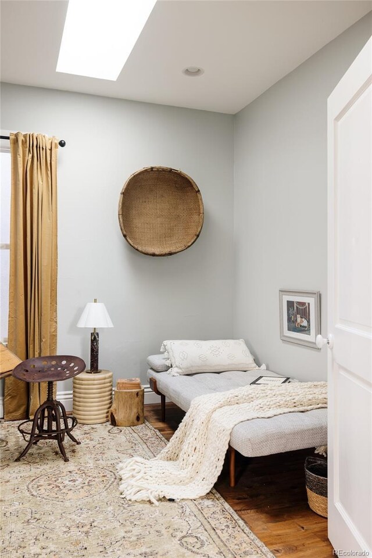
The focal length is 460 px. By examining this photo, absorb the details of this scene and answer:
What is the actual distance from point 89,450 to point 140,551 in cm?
121

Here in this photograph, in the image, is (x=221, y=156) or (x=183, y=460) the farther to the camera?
(x=221, y=156)

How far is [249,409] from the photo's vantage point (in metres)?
2.59

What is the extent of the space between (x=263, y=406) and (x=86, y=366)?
1.90 metres

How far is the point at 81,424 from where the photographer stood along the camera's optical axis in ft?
11.8

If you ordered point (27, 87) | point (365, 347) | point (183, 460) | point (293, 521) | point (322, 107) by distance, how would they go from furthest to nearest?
point (27, 87) > point (322, 107) > point (183, 460) > point (293, 521) > point (365, 347)

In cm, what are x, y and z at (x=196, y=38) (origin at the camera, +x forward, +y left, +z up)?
(306, -7, 160)

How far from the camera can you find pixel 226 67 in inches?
137

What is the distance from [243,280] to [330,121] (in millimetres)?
2430

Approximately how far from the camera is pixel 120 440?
3.21 meters

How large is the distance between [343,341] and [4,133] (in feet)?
10.5

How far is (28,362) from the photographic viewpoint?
3.10m

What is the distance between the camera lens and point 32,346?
146 inches

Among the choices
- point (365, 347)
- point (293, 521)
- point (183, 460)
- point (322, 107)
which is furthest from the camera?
point (322, 107)

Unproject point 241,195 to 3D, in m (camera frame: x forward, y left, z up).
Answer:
(4.39, -0.53, 0.79)

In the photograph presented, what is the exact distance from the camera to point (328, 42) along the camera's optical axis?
312 cm

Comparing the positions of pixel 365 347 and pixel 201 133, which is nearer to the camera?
pixel 365 347

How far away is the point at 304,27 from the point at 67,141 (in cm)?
210

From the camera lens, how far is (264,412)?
8.34ft

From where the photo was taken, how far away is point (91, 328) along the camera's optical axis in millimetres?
4035

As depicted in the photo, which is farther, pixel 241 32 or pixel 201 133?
pixel 201 133

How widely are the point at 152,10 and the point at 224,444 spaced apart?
8.27 feet

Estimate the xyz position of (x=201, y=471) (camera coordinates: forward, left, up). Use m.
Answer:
(2.50, -0.09, -1.04)
